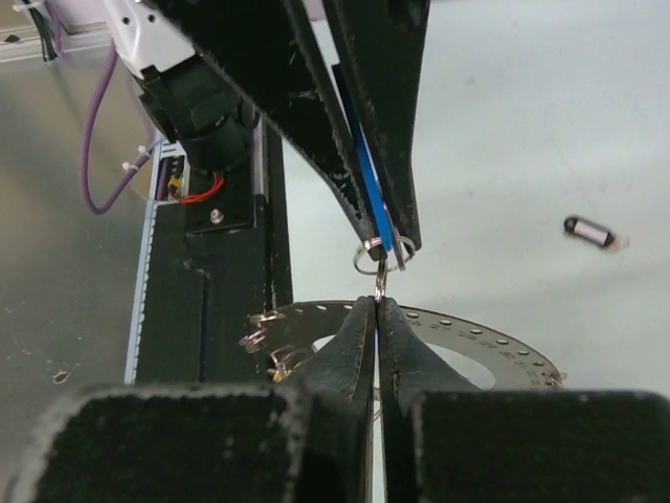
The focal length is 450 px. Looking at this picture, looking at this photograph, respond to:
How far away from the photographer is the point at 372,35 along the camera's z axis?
0.257ft

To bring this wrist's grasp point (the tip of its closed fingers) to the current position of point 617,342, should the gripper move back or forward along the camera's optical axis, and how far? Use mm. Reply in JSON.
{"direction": "forward", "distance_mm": 218}

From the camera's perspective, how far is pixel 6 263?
50.2 cm

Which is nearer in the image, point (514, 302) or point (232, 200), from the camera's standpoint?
point (514, 302)

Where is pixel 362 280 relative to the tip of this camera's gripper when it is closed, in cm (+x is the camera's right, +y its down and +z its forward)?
(1.3, 1.0, 28.5)

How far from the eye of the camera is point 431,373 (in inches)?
3.21

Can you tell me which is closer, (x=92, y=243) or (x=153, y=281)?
(x=153, y=281)

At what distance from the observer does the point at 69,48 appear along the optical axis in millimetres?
686

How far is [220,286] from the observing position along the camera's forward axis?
0.449 metres

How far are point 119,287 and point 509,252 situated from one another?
1.262ft

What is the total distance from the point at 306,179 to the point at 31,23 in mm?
523

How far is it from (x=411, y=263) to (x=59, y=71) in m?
0.573

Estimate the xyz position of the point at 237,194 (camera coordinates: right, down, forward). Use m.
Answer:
(-0.103, -0.061, 0.494)

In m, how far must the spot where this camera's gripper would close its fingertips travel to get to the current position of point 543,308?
0.301

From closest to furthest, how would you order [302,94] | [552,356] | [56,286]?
[302,94]
[552,356]
[56,286]

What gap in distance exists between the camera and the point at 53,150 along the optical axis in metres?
0.581

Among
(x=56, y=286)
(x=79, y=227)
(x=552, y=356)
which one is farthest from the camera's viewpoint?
(x=79, y=227)

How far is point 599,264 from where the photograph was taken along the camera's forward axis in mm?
403

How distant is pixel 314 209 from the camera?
484 millimetres

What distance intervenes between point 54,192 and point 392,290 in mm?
406

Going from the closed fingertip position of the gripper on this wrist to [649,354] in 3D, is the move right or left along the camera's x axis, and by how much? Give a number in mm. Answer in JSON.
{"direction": "right", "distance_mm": 254}

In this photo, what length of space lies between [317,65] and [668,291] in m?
0.433

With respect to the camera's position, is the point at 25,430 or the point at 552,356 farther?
the point at 25,430

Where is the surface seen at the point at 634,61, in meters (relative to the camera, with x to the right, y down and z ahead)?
(0.374, -0.238, 0.524)

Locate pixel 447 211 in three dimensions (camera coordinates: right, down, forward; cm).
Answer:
(11.7, -4.2, 45.7)

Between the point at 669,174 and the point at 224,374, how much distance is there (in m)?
0.487

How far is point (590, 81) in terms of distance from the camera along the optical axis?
1.696 ft
